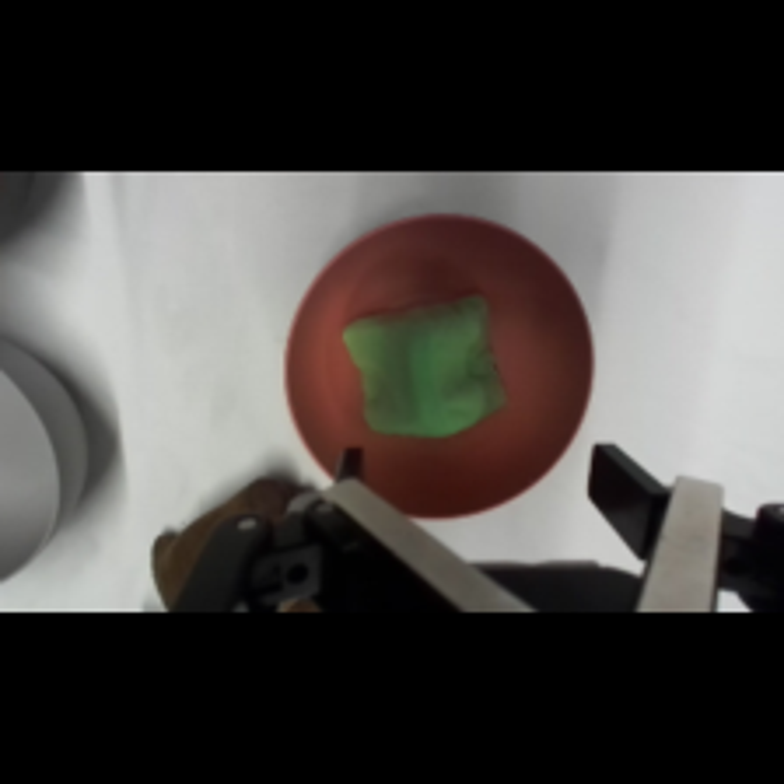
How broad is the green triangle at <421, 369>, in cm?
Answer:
8.1cm
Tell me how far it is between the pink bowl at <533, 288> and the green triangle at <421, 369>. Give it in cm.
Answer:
7.9cm
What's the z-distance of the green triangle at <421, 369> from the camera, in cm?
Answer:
24.7cm
